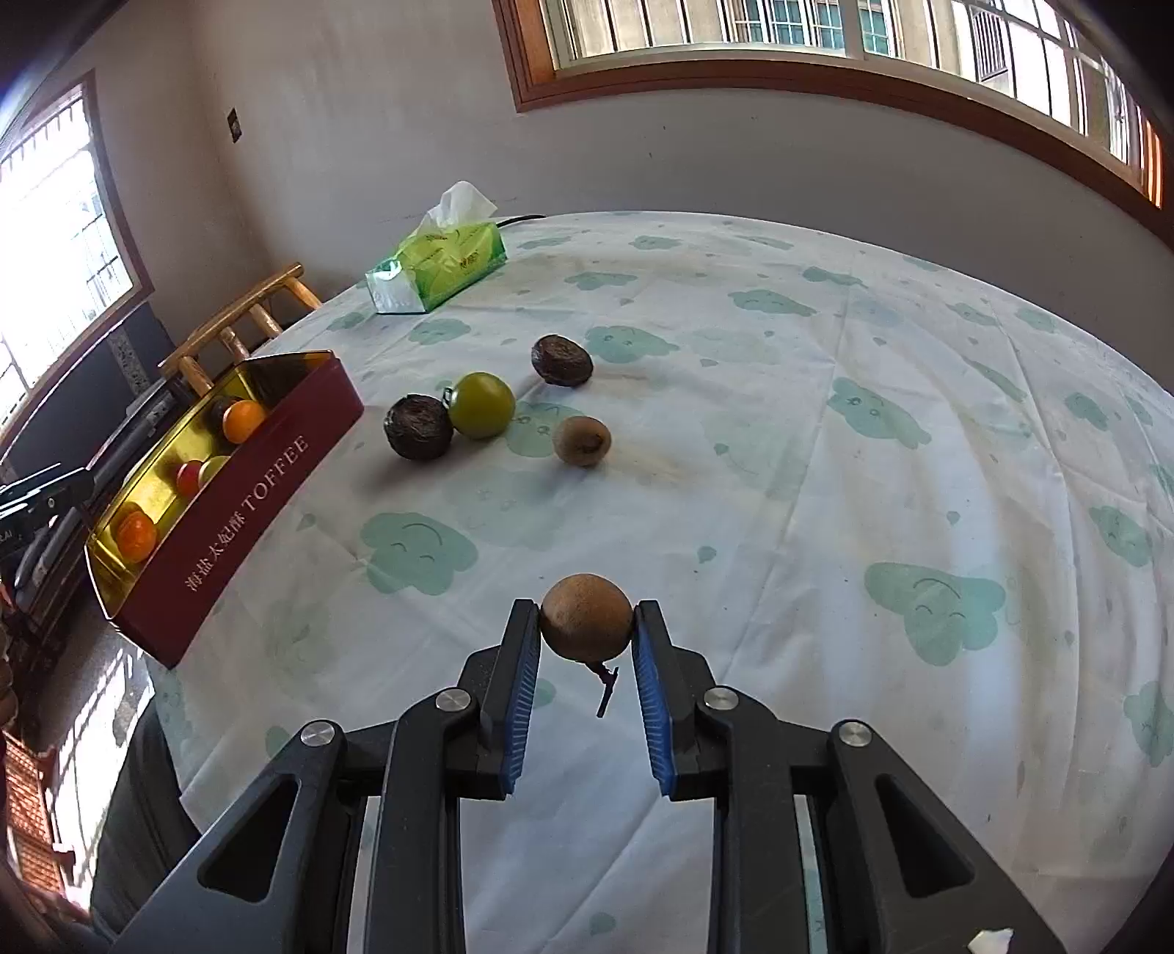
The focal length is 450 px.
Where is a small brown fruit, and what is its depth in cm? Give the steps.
Location: (560, 362)
Opposite edges: (532, 348), (590, 376)
Span in pixels = √((590 - 532)² + (376 - 348)²) = 64 px
Actual span ≈ 3.8 cm
Distance from the camera = focal length · actual span / span in pixels = 450 · 3.8 / 64 = 26.7 cm
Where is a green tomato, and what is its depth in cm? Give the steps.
Location: (478, 405)
Opposite edges: (468, 436), (494, 376)
Span in pixels = √((494 - 468)² + (436 - 376)²) = 65 px
Actual span ≈ 3.5 cm
Distance from the camera = focal length · actual span / span in pixels = 450 · 3.5 / 65 = 24.2 cm
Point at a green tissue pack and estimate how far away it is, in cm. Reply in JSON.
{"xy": [454, 246], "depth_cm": 40.2}
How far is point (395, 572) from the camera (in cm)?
19.2
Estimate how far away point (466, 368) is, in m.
0.303
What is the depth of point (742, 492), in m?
0.192
